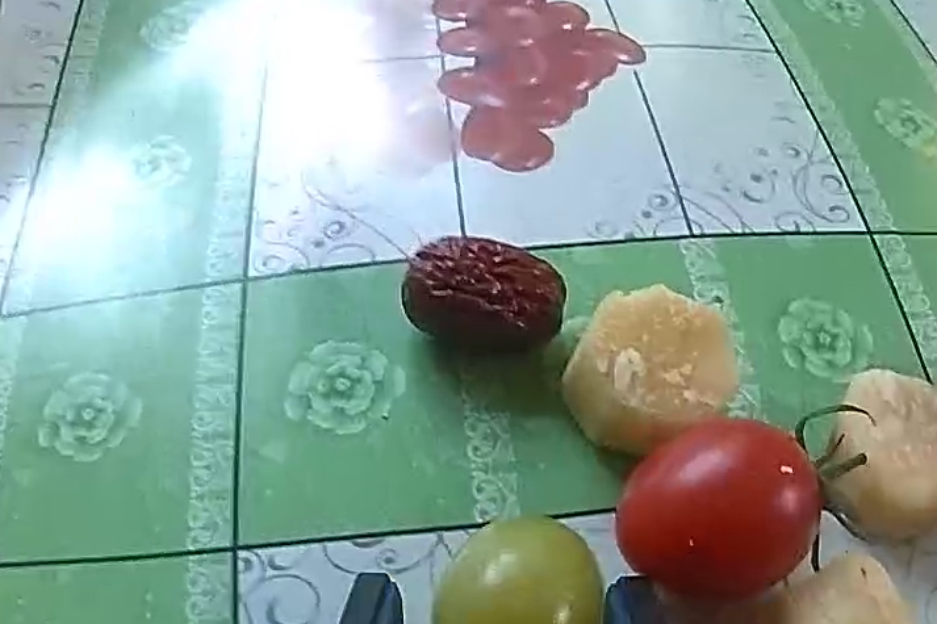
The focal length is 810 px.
Q1. If the image is given a quarter turn counterclockwise, would the green tomato @ (521, 607) end up below or above the red tomato @ (718, 509)?
A1. below

Q2. With image x growing to the right, if the target is the green tomato @ (521, 607) and the gripper is at the red tomato @ (718, 509), is the error (target x minus gripper x) negative or positive?
A2. negative

Q3. If a depth map placed the red tomato @ (718, 509) at the distance where the worktop @ (300, 237) really is, would the mapped distance for the red tomato @ (718, 509) be too low or too high?
A3. too high

Q4. Sorting the red tomato @ (718, 509) and the worktop @ (300, 237) by pixel row counted from the top, largest first, which ends up first in the list: the red tomato @ (718, 509) or the worktop @ (300, 237)?
A4. the red tomato

